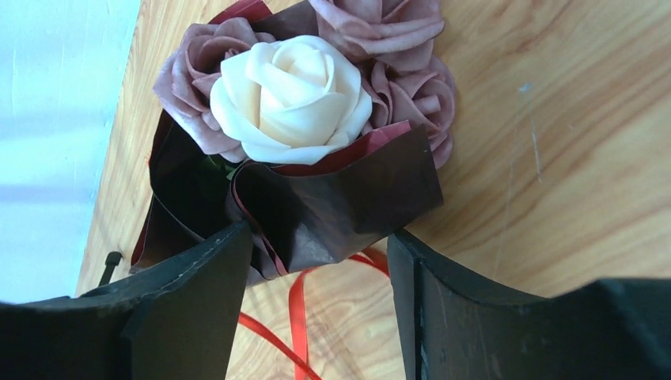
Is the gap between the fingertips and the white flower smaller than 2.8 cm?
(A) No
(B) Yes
A
